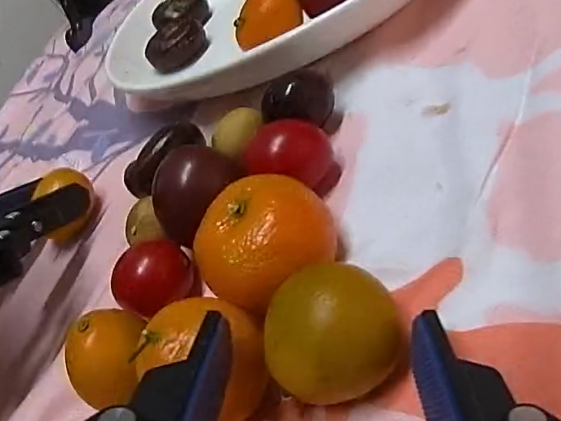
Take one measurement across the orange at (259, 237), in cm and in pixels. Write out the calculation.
Physical size ≈ 4.4 cm
Edges: (203, 279), (317, 196)
Apparent size = √((317 - 203)² + (279 - 196)²) = 141 px
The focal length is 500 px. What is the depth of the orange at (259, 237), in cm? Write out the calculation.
Depth = focal length · physical size / apparent size = 500 · 4.4 / 141 = 15.6 cm
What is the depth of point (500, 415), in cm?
8.0
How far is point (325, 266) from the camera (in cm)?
13.0
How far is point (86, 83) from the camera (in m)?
0.411
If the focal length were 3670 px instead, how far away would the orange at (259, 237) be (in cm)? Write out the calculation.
Depth = focal length · physical size / apparent size = 3670 · 4.4 / 141 = 114.5 cm
